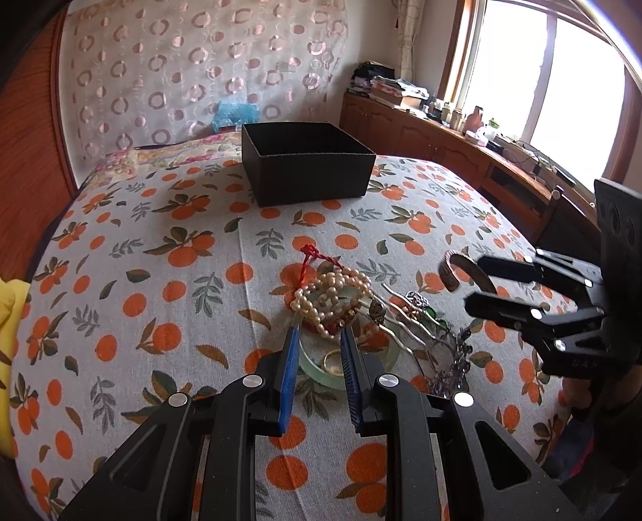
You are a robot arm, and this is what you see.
<question>Say the depth of point [425, 285]. Use centimetres. Digits only.</question>
<answer>20.0</answer>
<question>Say the depth of point [373, 437]. Use centimetres. Digits only.</question>
<answer>11.5</answer>
<question>Say the depth of point [222, 98]. Use centimetres. Digits only.</question>
<answer>149.7</answer>
<question>Say the depth of point [159, 339]. Use centimetres. Digits only.</question>
<answer>13.2</answer>
